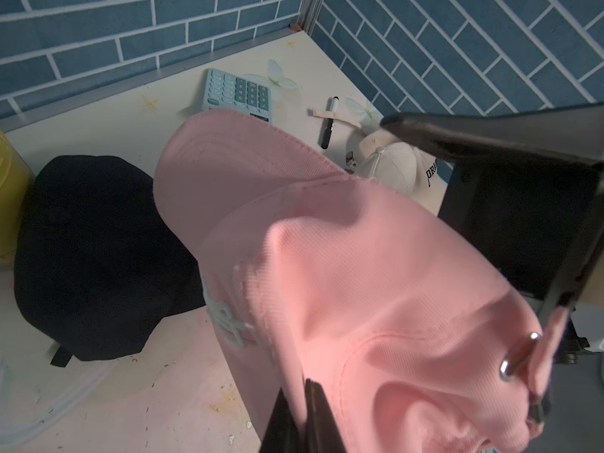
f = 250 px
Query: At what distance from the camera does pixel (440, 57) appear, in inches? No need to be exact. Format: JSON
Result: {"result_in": 23}
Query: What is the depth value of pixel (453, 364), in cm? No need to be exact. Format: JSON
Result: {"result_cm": 9}
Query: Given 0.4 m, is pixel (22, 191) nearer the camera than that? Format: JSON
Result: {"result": true}
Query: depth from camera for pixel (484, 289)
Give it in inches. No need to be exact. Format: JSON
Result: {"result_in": 4}
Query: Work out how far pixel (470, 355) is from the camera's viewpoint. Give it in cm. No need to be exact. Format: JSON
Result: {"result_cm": 9}
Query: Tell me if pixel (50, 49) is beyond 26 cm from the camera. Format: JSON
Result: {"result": true}
